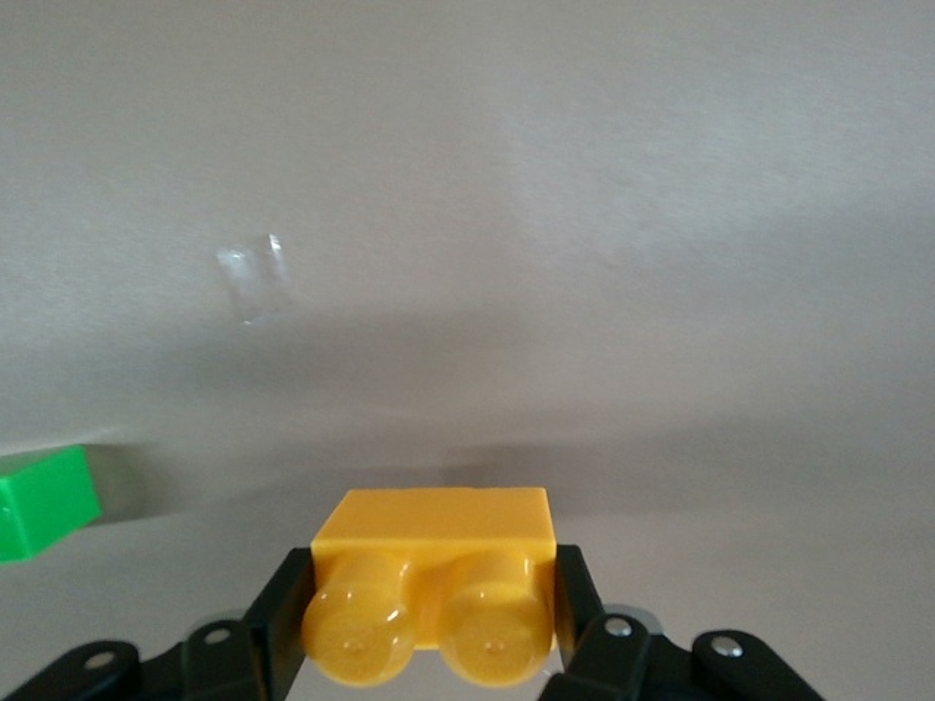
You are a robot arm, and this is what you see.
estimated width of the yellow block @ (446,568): 5.7cm.
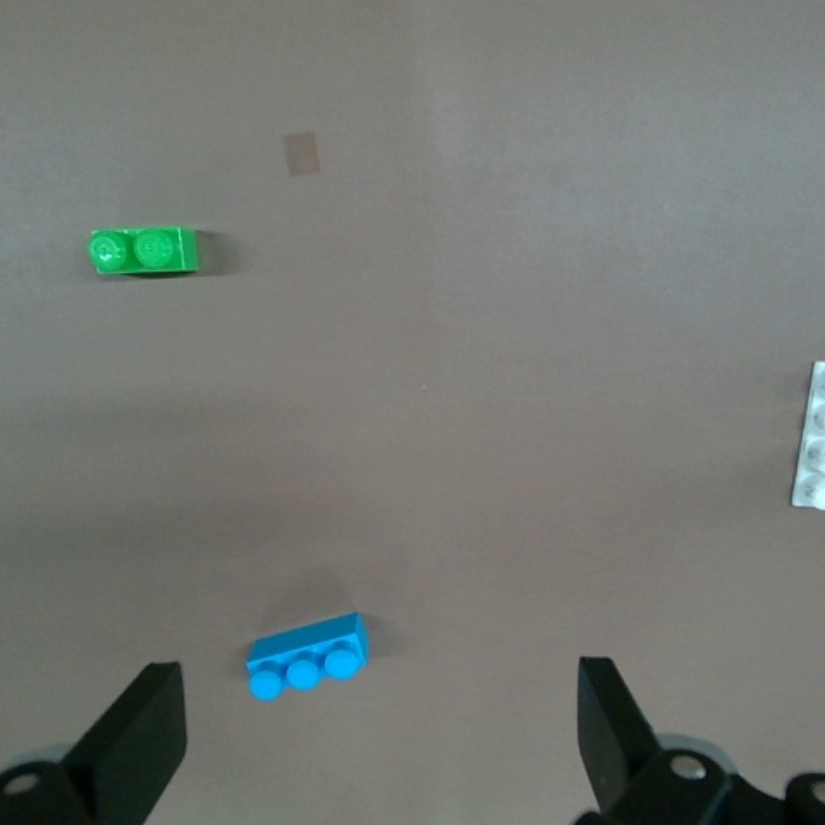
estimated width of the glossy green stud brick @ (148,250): 3.2cm.
